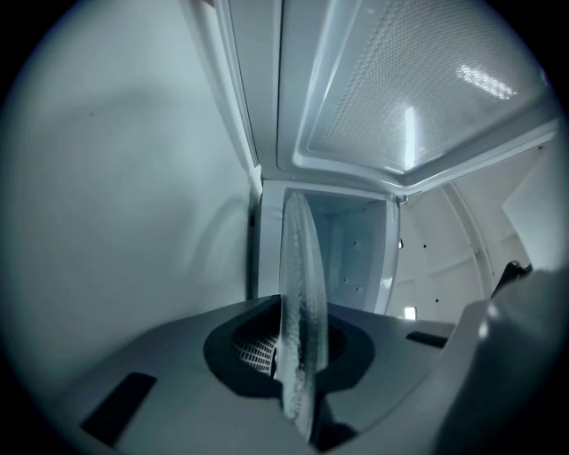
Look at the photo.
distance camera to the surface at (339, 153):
117 millimetres.
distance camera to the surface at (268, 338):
86 millimetres.
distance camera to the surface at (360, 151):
109 millimetres.
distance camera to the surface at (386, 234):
185 millimetres.
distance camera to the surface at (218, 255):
112 millimetres.
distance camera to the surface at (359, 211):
265 millimetres.
